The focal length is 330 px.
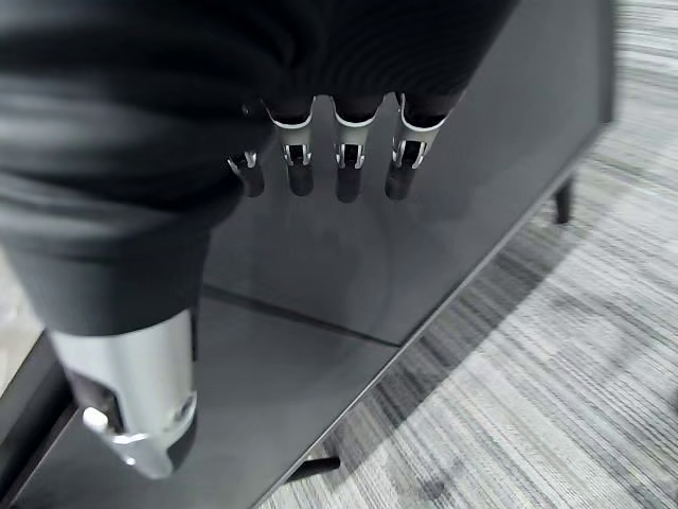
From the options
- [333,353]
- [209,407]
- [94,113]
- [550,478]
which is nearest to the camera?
[94,113]

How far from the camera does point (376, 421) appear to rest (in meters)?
0.711

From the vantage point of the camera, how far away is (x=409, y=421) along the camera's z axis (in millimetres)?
670

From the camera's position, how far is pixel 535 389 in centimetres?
56.3

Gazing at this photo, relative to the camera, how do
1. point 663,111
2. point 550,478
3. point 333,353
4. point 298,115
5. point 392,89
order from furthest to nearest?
point 663,111, point 550,478, point 333,353, point 298,115, point 392,89

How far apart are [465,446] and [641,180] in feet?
1.835

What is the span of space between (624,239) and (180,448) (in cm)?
73.1

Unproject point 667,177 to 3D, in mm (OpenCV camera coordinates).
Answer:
(586, -158, 553)

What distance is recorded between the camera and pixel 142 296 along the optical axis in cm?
6.9

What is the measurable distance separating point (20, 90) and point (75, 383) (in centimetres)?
6.2

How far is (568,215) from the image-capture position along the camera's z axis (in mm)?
582

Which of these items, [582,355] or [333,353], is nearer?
[333,353]

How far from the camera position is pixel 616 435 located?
0.486 metres

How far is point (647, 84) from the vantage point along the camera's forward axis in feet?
2.033

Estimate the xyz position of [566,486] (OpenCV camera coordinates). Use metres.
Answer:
(0.370, 0.325, 0.500)

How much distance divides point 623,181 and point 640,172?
0.029 m

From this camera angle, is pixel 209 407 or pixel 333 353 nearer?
pixel 209 407

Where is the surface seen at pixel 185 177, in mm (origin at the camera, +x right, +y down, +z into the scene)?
(-26, -18, 64)

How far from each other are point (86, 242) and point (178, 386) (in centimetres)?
4.4

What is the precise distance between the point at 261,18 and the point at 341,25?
1.5cm

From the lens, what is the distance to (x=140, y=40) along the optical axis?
4.8cm

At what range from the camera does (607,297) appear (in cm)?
54.8

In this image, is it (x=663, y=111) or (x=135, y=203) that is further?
(x=663, y=111)
